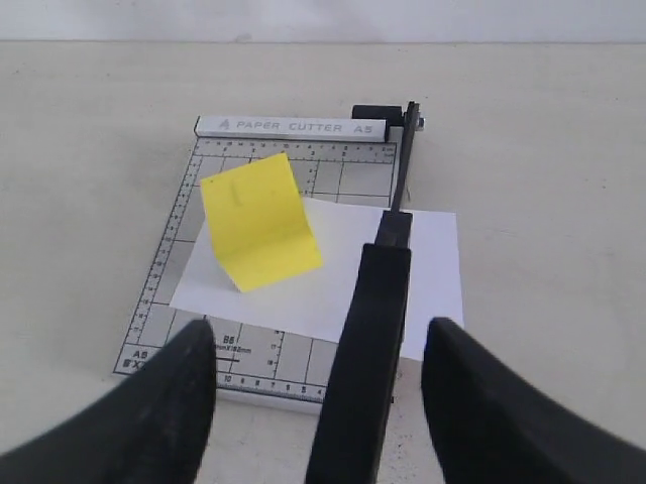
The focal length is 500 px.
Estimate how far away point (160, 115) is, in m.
0.501
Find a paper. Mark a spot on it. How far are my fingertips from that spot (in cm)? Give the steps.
Where the fingertips would meet: at (319, 352), depth ≈ 12.0 cm
Paper: at (263, 242), depth ≈ 29.7 cm
Forward = object depth − fingertip depth = 29.7 − 12.0 = 17.7 cm
Right of the fingertips ≈ -3.4 cm
Down from the fingertips ≈ -1.9 cm
Total distance = √(forward² + right² + down²) = √(17.7² + (-3.4)² + (-1.9)²) = 18.1 cm
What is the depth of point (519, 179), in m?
0.395
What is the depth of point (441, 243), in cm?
33.7
